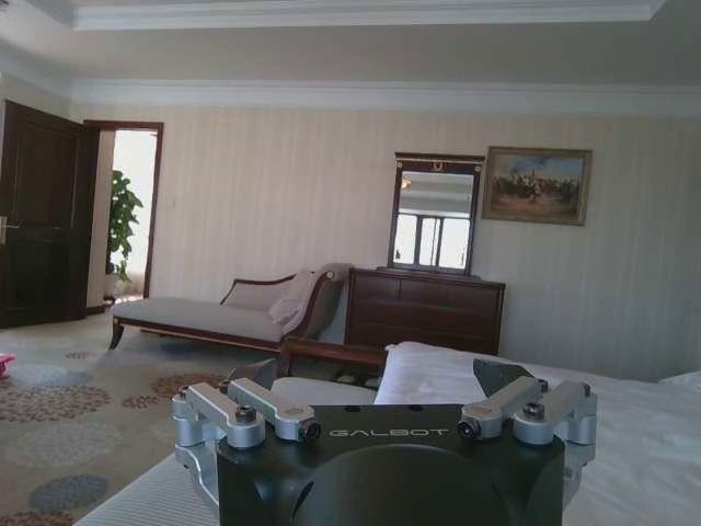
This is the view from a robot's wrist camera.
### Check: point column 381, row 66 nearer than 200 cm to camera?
no

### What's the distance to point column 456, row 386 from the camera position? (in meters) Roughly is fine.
about 1.26 m

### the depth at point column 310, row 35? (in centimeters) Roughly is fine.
about 299 cm

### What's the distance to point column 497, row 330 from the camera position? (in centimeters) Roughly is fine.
about 311 cm

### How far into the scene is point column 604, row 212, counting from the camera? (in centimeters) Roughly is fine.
about 339 cm

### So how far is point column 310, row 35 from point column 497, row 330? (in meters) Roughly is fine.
about 2.47 m

